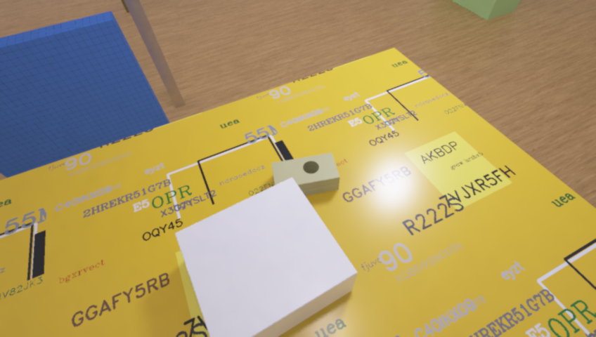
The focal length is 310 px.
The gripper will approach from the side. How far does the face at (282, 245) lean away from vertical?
~90°

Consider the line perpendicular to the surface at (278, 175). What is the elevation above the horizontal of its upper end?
~90°

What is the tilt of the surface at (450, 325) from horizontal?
~0°

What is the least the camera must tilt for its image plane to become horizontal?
~37°

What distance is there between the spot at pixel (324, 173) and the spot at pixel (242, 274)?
~20 cm

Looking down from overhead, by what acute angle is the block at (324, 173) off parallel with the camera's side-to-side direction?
~10°

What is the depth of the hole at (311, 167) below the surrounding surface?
~3 cm

